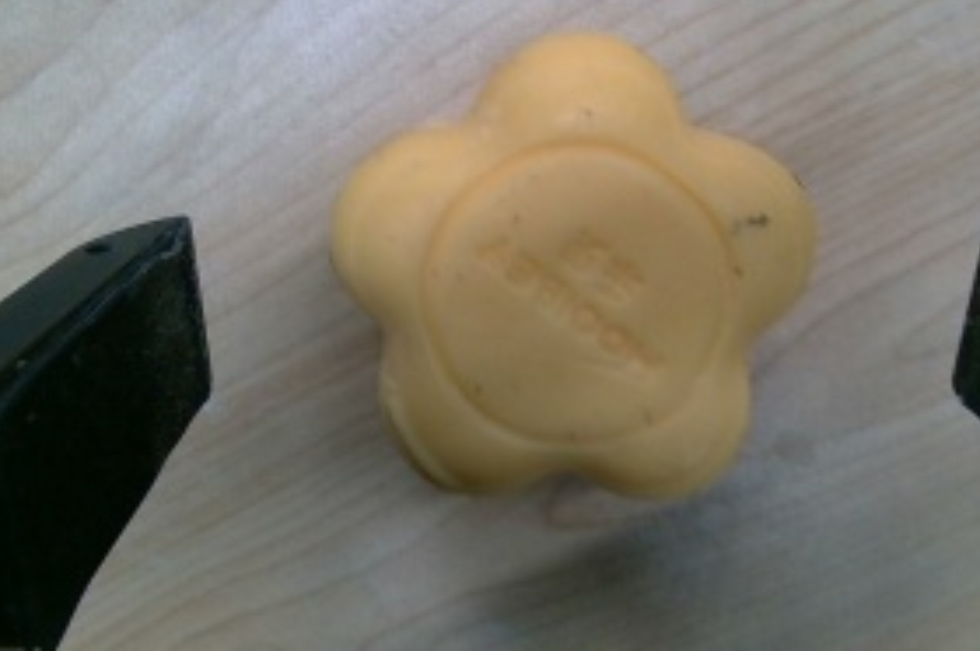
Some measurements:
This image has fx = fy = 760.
What gripper opening do I need for the flower-shaped yellow soap at pixel (575, 239)? Reply in plain English.
Just about 2.4 inches.
Estimate how far from the lens the flower-shaped yellow soap at pixel (575, 239) is. Reply in plain English.
About 3.6 inches from the camera.
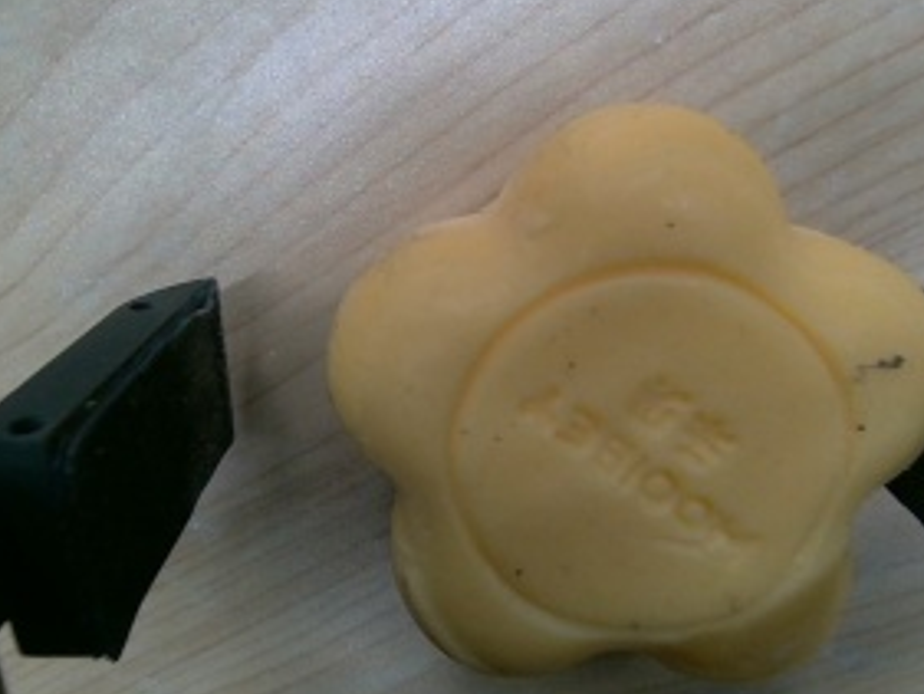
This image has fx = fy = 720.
Estimate how far from the lens the flower-shaped yellow soap at pixel (639, 373) is. Reply in plain English.
About 2.4 inches from the camera.
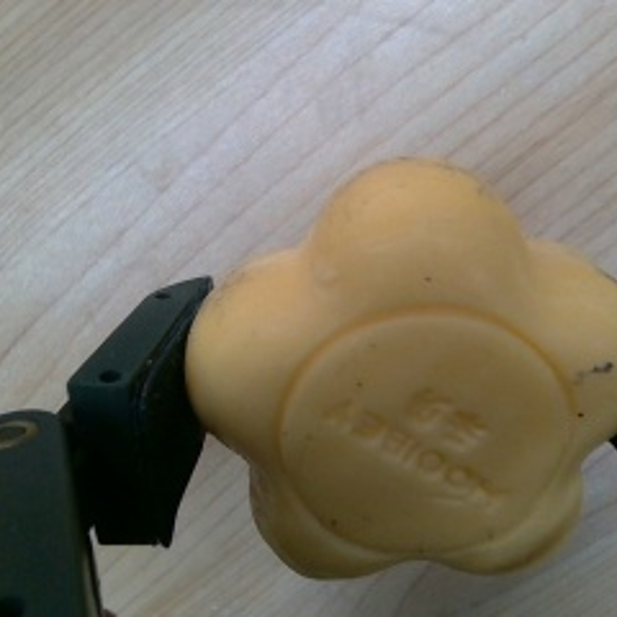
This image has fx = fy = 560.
Estimate how far from the lens the flower-shaped yellow soap at pixel (422, 353) is. Reply in plain English.
About 2.2 inches from the camera.
